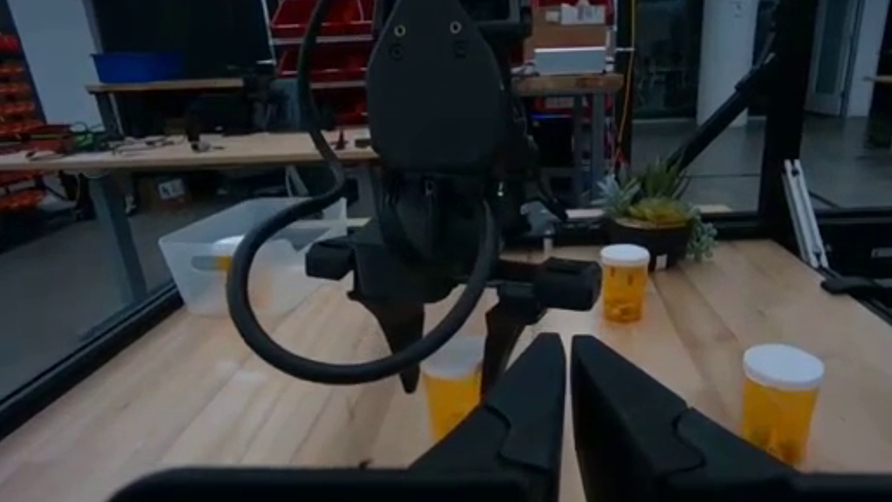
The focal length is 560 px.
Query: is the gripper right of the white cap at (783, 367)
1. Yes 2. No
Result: 2.
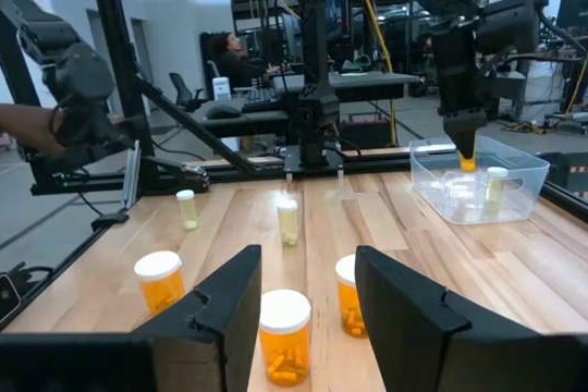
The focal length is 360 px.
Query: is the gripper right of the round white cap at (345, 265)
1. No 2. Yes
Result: 1.
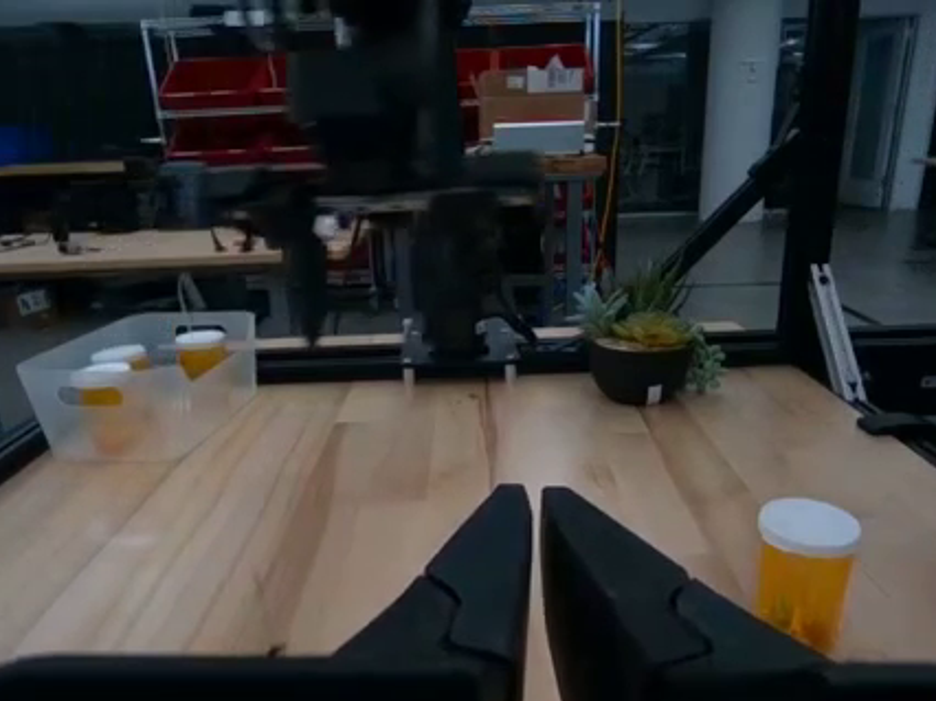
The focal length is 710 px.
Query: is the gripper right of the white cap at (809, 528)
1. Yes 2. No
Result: 2.
